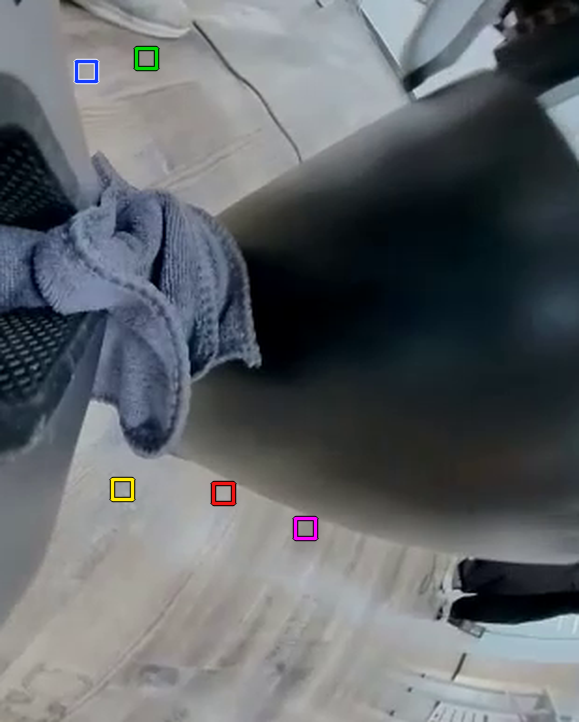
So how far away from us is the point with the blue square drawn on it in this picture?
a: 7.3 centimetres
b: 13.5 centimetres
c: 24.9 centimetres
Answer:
b
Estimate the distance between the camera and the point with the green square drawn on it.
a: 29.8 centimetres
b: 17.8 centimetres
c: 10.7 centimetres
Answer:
b
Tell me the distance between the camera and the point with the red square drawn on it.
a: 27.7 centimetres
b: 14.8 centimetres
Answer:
a
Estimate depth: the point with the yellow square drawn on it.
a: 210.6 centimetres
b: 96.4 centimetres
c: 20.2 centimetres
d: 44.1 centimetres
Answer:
c
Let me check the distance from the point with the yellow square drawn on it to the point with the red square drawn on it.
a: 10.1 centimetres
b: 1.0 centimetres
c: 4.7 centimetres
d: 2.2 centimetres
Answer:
a
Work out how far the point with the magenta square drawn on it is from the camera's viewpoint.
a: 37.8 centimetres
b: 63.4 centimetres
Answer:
a
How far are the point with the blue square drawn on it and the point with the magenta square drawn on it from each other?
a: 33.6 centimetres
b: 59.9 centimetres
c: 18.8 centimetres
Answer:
b
